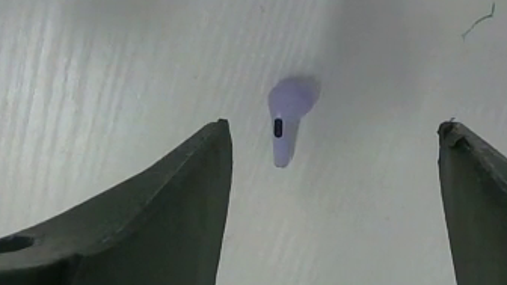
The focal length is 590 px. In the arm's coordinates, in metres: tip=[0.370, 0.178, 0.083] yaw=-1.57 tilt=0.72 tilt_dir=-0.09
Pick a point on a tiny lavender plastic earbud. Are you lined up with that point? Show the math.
Tiny lavender plastic earbud: at (293, 95)
Spot straight below the gripper: (321, 78)
Error right in the image ≈ -0.010 m
Error up in the image ≈ -0.005 m
Image right, in the arm's axes = (cos(yaw), sin(yaw)) = (cos(-1.57), sin(-1.57)) = (0.001, -1.000)
Image up, in the arm's axes = (-sin(yaw), cos(yaw)) = (1.000, 0.001)
Move = error right × image right + error up × image up = -0.010 × (0.001, -1.000) + (-0.005) × (1.000, 0.001) = (-0.005, 0.010) m
Goal = tip + move = (0.370, 0.178) + (-0.005, 0.010) = (0.365, 0.188) m
Length of the move = √((-0.005)² + 0.010²) = 0.011 m
Lined up (within 0.02 m)? 0.011 < 0.02, so yes
